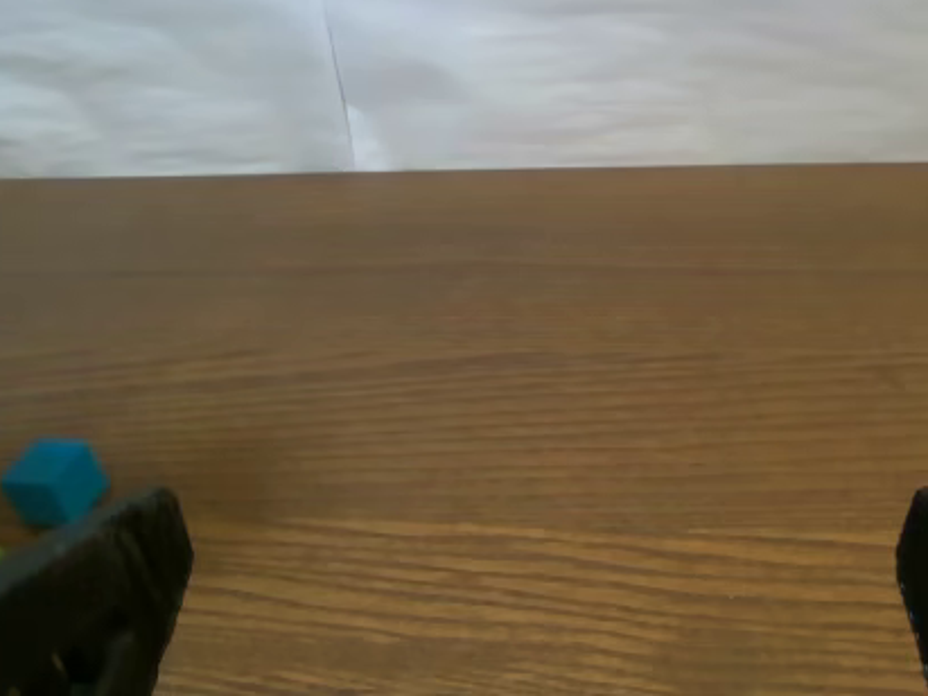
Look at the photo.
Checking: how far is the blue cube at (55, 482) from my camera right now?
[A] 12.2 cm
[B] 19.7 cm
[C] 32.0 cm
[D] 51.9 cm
[C] 32.0 cm
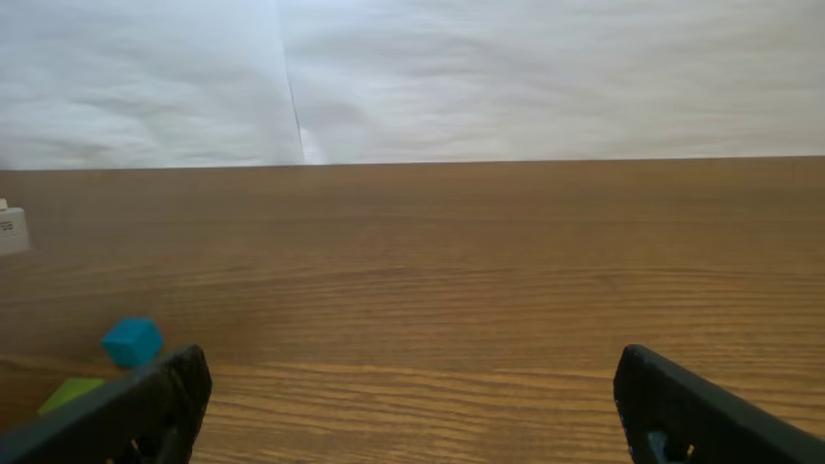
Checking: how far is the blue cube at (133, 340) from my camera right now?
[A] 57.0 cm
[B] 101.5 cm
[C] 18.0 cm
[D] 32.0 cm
[D] 32.0 cm
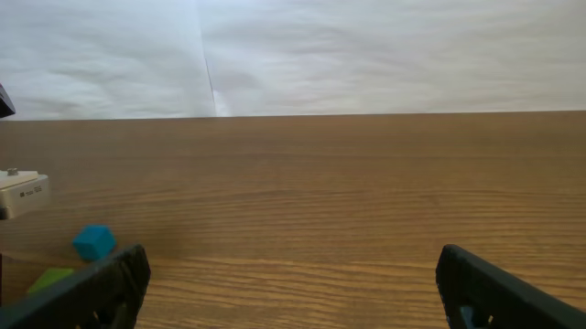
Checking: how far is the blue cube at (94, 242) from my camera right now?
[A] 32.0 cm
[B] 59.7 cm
[A] 32.0 cm
